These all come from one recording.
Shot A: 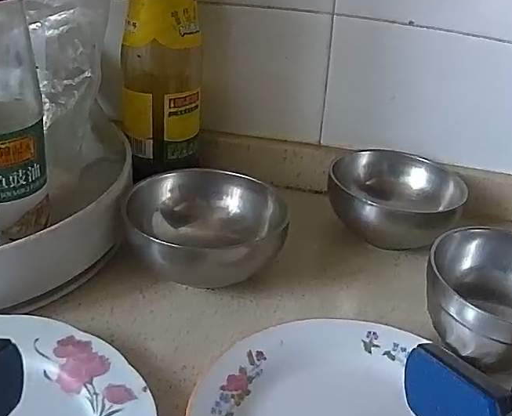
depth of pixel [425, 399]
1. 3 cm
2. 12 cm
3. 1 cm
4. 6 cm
2
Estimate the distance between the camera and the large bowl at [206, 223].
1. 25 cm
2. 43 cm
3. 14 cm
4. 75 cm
2
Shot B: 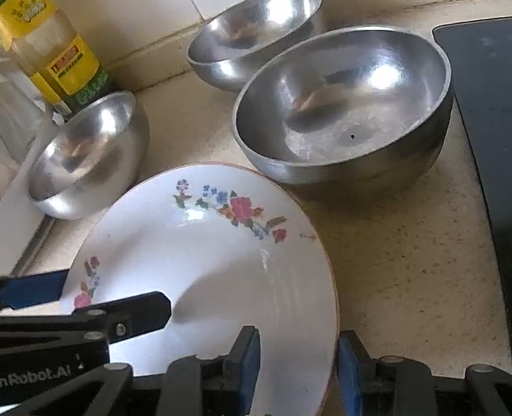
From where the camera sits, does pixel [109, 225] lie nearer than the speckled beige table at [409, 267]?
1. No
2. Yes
1
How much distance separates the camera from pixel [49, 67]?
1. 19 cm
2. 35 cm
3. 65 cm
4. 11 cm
2
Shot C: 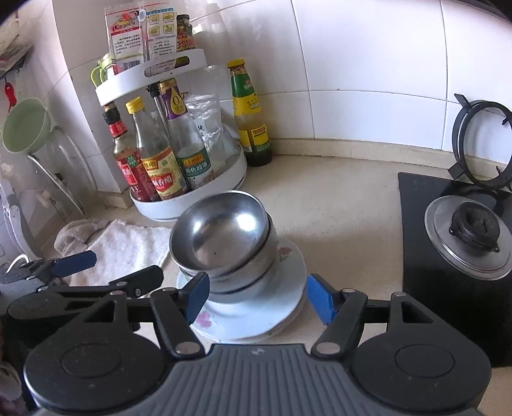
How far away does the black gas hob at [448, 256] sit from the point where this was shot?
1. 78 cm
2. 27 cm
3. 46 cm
2
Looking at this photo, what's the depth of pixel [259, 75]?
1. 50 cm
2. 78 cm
1
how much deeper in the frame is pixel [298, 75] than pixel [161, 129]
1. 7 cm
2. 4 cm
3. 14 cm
1
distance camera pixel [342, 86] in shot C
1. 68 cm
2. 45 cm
2
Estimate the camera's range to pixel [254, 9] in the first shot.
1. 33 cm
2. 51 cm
2
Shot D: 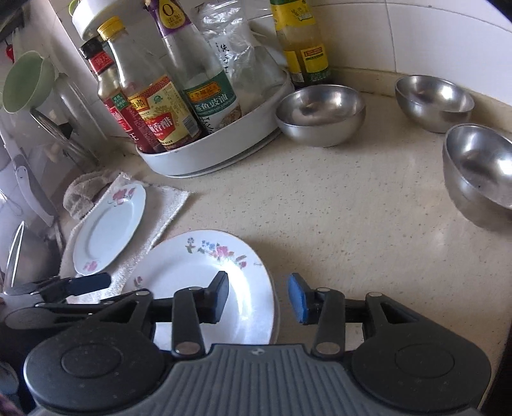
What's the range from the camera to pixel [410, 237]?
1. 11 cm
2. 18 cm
2
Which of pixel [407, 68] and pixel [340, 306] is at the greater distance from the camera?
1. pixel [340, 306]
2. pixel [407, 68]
2
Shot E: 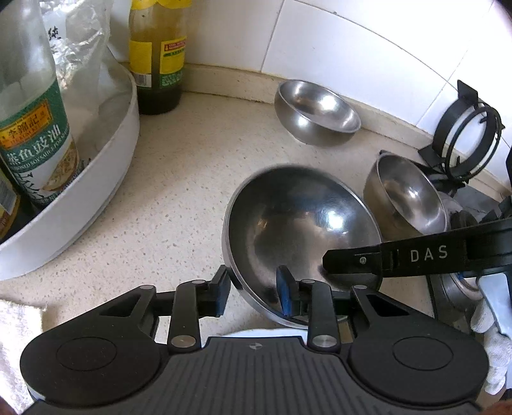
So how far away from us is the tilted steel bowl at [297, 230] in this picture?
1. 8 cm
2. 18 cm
2
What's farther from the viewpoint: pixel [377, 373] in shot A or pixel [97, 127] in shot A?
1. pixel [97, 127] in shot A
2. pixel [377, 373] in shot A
1
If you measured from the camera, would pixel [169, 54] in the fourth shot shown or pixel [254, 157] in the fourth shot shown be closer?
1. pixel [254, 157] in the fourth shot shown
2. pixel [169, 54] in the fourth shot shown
2
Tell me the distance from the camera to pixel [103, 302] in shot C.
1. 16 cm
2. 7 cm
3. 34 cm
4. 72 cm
2
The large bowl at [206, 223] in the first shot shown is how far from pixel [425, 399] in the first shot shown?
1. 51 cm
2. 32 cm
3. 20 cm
2
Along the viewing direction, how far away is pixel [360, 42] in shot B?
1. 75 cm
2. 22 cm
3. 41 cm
2
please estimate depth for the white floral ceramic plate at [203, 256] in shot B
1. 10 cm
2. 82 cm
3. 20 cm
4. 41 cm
3
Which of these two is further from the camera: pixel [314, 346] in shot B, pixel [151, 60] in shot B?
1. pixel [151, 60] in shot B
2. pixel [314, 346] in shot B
1
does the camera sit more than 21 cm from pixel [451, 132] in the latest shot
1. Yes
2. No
1
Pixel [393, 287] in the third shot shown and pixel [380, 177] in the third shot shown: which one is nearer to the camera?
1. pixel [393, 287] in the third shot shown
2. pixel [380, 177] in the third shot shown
1
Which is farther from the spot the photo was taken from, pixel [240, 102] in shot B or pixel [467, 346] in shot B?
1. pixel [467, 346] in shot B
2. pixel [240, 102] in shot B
2
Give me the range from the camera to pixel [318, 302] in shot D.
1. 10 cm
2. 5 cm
1
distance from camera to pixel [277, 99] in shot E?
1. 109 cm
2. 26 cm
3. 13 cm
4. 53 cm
2
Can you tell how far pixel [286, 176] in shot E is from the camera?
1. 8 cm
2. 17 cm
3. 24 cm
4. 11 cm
2
